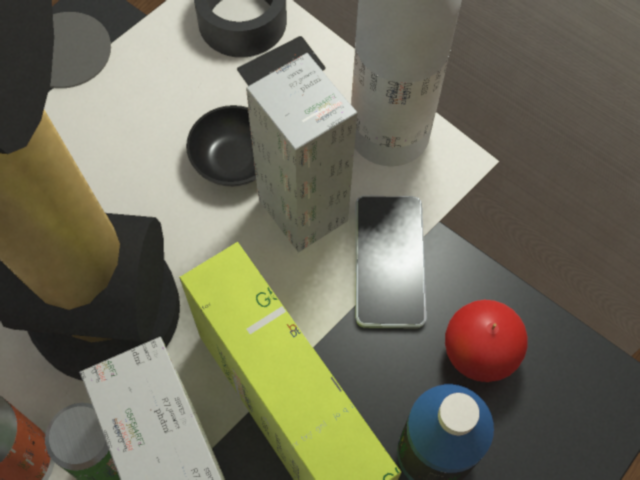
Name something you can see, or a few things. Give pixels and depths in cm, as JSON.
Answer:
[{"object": "coaster", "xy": [78, 49], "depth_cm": 101.8}, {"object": "box", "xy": [302, 150], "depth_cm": 74.3}]

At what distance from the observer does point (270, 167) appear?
2.728 feet

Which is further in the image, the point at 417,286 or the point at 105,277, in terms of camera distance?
the point at 417,286

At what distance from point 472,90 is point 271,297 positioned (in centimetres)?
73.0

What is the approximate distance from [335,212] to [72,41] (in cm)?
37.4

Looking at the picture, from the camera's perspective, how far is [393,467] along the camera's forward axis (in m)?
0.681

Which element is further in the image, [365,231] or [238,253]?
[365,231]

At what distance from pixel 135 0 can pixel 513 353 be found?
5.233ft

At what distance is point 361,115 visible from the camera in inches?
35.61

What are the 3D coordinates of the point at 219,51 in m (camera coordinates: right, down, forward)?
(-0.113, -0.211, 1.020)

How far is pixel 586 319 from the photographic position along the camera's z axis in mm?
1656

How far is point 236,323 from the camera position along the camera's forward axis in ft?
2.383

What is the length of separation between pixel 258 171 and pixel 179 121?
15.4cm

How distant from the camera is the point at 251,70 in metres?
1.012

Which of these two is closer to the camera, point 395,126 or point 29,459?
point 29,459

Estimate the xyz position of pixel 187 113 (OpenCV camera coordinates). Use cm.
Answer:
(-14.4, -13.7, 98.9)

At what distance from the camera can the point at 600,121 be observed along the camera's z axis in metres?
1.216

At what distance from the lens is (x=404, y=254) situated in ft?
2.997
